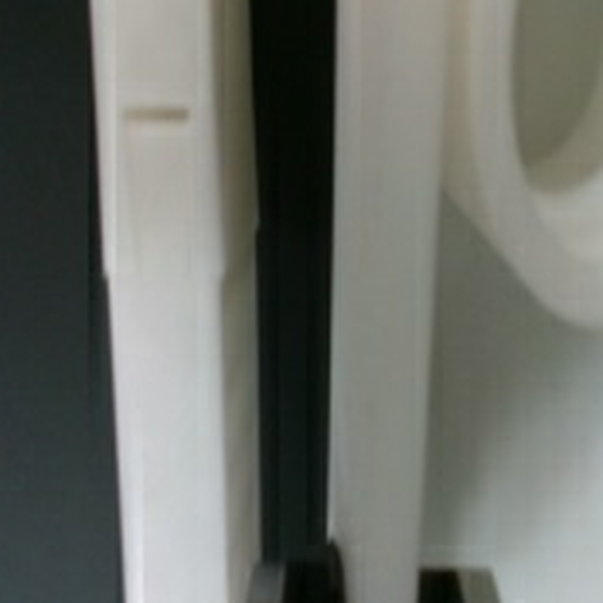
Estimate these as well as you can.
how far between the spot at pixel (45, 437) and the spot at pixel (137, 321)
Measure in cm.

5.0 cm

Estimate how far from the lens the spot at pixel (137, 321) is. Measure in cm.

10.3 cm

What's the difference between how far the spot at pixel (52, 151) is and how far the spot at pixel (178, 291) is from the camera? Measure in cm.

2.5 cm

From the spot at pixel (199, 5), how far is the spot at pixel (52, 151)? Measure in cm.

5.1 cm

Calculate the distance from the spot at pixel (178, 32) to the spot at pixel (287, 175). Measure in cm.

3.3 cm

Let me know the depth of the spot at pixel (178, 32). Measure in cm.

9.6 cm

